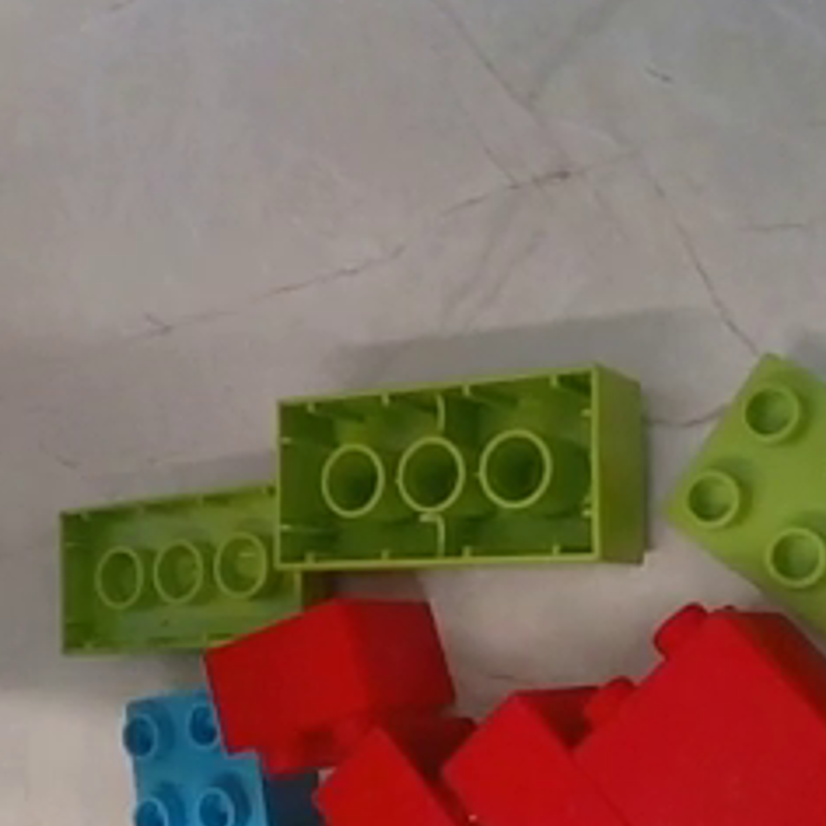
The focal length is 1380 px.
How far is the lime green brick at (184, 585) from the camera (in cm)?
28.5
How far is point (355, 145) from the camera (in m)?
0.277
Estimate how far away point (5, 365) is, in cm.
33.3
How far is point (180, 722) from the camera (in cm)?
26.7
